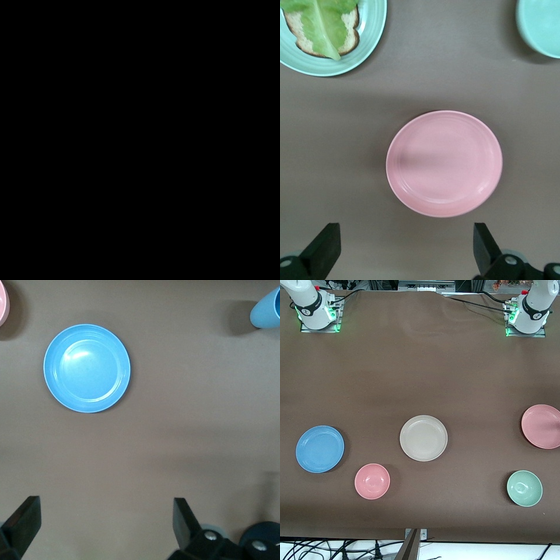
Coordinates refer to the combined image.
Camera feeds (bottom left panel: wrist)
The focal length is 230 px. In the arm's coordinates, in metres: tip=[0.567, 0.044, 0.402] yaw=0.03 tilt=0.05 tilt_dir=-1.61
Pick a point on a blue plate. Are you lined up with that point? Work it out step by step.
Blue plate: pixel (87, 367)
Where the gripper would land: (118, 418)
Offset right in the image ≈ -0.071 m
Offset up in the image ≈ 0.121 m
Image right, in the arm's axes = (cos(yaw), sin(yaw)) = (cos(0.03), sin(0.03)) = (1.000, 0.030)
Image up, in the arm's axes = (-sin(yaw), cos(yaw)) = (-0.030, 1.000)
Move = offset right × image right + offset up × image up = -0.071 × (1.000, 0.030) + 0.121 × (-0.030, 1.000) = (-0.075, 0.119) m
Goal = tip + move = (0.567, 0.044) + (-0.075, 0.119) = (0.492, 0.163) m
Distance to move = √((-0.075)² + 0.119²) = 0.141 m
Lined up (within 0.02 m)? 0.141 ≥ 0.02, so no
